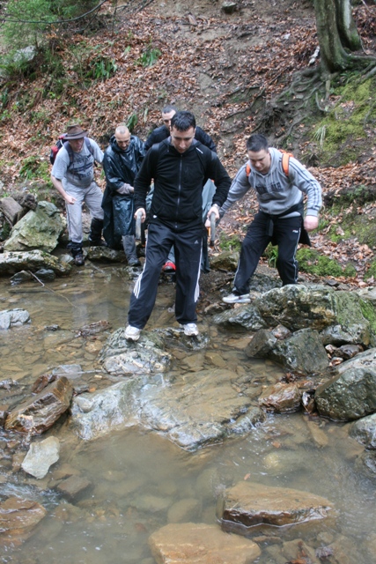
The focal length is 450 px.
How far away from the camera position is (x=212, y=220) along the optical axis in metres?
4.59

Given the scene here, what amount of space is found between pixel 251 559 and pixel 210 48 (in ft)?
44.7

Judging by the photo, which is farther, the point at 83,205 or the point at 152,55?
the point at 152,55

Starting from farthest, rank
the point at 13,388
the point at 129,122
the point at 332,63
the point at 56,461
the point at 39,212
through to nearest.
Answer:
the point at 129,122, the point at 332,63, the point at 39,212, the point at 13,388, the point at 56,461

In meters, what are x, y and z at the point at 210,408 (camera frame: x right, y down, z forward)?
(0.18, 1.06, 3.77)

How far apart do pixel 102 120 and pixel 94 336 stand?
360 inches

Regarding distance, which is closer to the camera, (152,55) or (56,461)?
(56,461)

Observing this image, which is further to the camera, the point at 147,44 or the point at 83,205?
the point at 147,44

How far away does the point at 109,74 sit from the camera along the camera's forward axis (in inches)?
534

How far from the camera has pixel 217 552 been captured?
2480 mm

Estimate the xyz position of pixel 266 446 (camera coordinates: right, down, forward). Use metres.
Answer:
(0.59, 1.24, 3.40)

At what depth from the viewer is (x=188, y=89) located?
12.3 m

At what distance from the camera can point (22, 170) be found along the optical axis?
12.0 metres

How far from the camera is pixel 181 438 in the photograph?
3455 millimetres

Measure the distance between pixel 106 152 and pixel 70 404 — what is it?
4.30 meters

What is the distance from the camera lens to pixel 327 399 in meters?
3.72

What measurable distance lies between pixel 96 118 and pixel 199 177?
940cm

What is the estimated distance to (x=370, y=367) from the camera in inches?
148

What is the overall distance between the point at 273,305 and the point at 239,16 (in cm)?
1265

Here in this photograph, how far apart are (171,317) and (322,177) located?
456 centimetres

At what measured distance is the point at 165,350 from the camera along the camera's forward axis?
15.7ft

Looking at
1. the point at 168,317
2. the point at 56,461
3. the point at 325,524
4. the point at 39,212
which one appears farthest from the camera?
the point at 39,212

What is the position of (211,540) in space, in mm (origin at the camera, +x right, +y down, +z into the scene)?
(135, 1472, 2568)
